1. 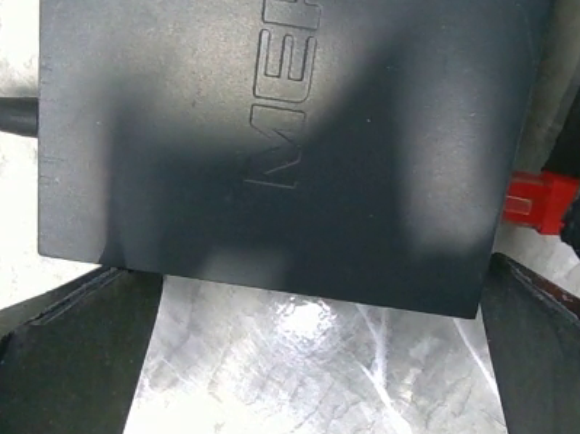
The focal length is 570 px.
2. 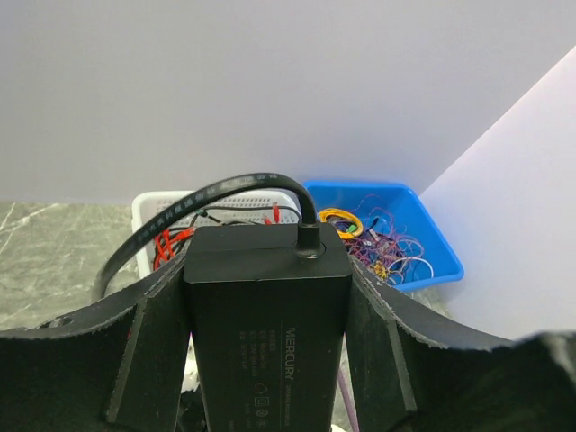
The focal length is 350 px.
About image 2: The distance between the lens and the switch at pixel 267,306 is 12cm.
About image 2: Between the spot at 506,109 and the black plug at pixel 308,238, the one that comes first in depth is the black plug at pixel 308,238.
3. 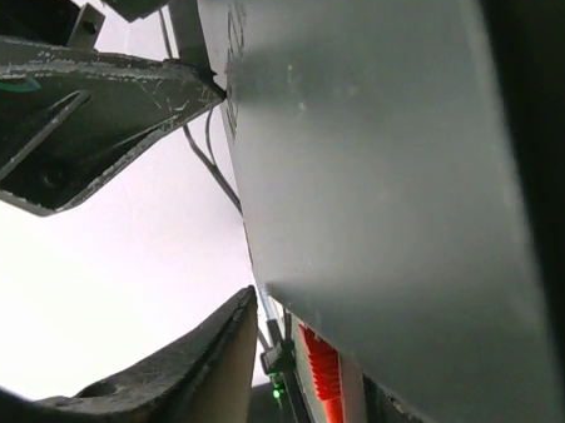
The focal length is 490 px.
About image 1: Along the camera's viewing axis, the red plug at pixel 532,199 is 13cm out.
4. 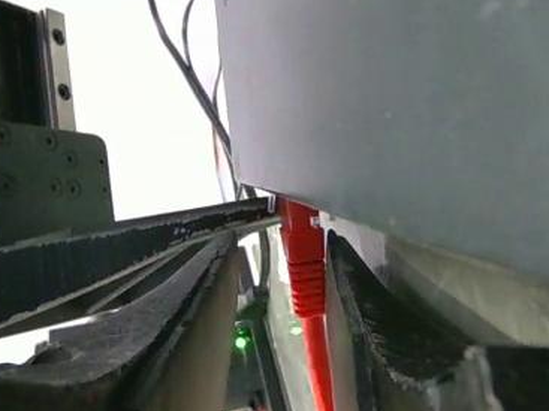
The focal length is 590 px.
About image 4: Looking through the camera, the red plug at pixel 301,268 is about 15cm away.
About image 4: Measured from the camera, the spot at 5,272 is 14cm away.
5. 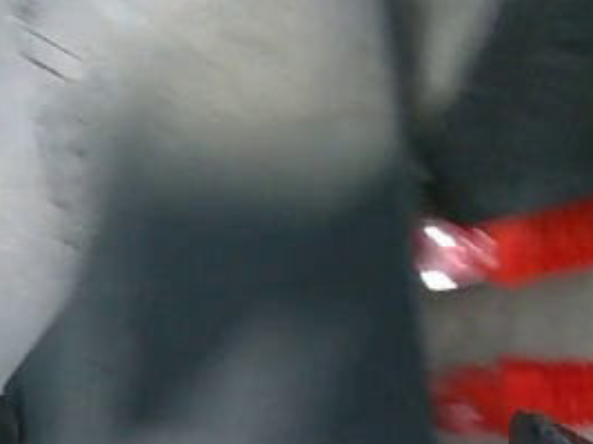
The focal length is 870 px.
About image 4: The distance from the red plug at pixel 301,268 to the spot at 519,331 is 8cm.
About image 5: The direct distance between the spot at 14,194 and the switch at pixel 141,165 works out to 2cm.
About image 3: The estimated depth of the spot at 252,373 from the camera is 12cm.
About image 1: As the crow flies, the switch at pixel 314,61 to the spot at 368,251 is 4cm.
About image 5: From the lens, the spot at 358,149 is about 13cm away.
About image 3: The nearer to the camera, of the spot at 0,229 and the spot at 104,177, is the spot at 104,177.
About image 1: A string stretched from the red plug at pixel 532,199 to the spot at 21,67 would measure 13cm.
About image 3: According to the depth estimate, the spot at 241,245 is 68cm from the camera.
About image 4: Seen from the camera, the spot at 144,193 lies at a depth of 70cm.
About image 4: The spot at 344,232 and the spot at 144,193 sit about 56cm from each other.
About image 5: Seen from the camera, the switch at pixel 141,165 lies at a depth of 14cm.
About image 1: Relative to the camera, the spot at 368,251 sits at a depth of 12cm.
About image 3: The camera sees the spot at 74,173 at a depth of 17cm.
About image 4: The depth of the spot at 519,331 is 8cm.
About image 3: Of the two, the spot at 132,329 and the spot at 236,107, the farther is the spot at 132,329.
